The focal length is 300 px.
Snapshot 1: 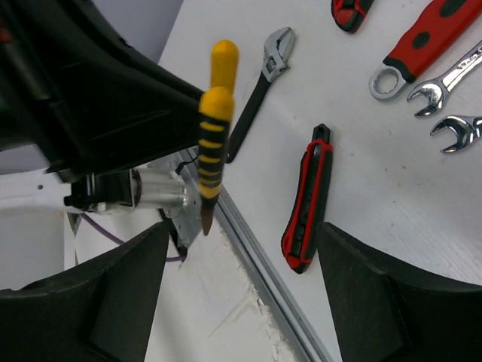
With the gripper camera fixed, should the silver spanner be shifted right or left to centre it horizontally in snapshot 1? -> left
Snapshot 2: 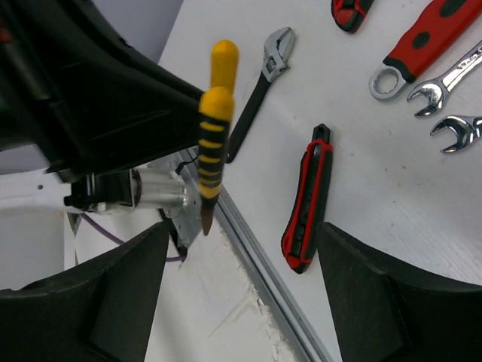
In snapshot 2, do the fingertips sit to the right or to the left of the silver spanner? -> left
